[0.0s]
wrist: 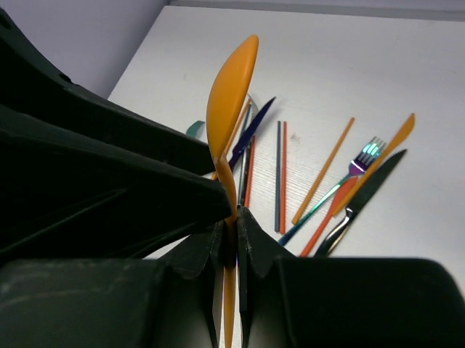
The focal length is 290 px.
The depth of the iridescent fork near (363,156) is 408mm.
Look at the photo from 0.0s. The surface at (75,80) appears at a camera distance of 657mm.
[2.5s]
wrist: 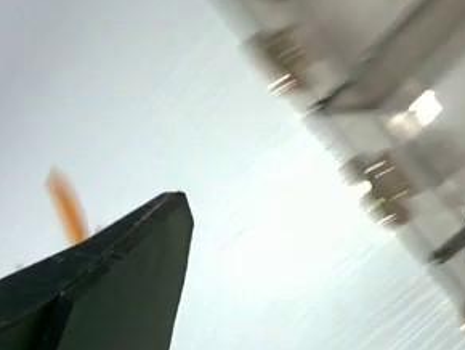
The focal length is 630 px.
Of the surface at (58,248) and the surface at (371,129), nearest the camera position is the surface at (371,129).
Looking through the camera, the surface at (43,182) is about 462mm away.
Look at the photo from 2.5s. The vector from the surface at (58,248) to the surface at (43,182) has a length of 46mm.
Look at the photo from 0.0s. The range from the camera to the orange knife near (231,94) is 89mm.
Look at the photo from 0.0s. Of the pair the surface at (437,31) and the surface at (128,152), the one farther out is the surface at (437,31).
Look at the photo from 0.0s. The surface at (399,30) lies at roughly 459mm from the camera.
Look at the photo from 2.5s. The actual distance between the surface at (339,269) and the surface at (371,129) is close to 77mm.
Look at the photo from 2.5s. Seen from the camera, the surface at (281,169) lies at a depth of 350mm.
